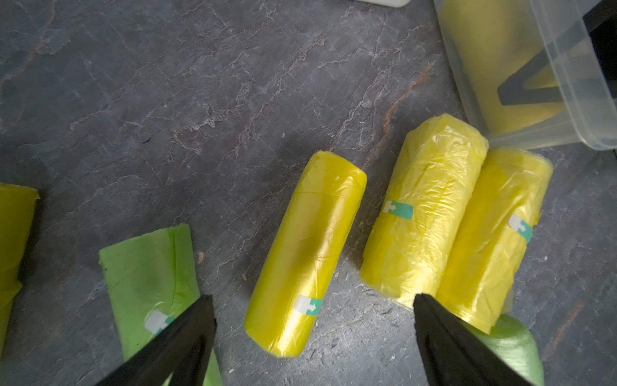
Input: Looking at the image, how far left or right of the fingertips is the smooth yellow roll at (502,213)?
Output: Right: 0.149 metres
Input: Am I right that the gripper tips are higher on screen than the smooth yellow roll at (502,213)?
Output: No
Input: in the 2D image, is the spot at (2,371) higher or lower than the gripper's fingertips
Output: Lower
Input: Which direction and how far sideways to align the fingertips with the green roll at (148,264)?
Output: Left: 0.104 metres
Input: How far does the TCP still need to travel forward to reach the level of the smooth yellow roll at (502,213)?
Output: 0.079 metres
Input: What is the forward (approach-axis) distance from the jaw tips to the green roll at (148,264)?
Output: 0.040 metres
